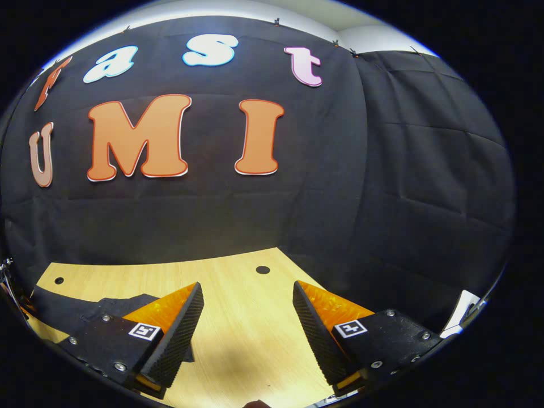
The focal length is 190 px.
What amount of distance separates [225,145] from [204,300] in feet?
1.81

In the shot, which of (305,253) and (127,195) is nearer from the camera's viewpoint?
(127,195)

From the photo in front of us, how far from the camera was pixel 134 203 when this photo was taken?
1.541 ft

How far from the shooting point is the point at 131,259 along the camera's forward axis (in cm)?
51.5

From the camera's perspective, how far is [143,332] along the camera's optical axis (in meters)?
0.05

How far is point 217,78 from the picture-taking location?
46.0cm

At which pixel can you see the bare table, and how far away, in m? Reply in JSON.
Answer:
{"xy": [243, 346], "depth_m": 0.283}

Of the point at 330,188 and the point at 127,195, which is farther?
the point at 330,188

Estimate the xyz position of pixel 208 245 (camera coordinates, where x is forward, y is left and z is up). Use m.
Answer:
(0.639, 0.236, -0.178)

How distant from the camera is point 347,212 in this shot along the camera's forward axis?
0.78 meters

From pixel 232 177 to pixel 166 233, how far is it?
0.32 meters

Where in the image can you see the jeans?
[67,312]

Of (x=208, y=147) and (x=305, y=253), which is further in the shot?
(x=305, y=253)

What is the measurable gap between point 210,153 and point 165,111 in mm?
225

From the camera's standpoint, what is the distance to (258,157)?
61.4cm

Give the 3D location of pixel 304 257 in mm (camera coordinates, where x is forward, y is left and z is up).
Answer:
(880, -170, -306)

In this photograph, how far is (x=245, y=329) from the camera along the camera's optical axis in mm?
342

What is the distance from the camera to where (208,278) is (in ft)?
1.75

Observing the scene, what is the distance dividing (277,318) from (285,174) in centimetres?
55.5
